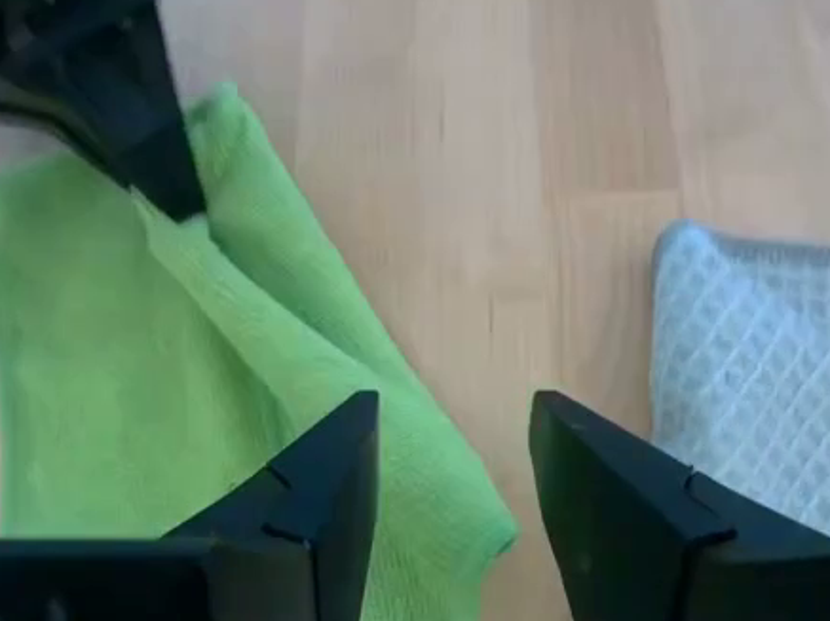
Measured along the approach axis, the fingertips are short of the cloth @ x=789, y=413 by 5.4 cm.
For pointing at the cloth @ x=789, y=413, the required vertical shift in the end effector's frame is down.
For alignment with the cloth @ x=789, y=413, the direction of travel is right.
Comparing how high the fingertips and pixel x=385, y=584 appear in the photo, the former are higher.
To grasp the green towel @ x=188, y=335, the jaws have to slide left.
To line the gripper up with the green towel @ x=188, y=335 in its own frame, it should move 8.7 cm left and 2.6 cm down.
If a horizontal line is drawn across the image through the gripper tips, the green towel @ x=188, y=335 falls above it.
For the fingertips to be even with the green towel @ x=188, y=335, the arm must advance 11.5 cm.
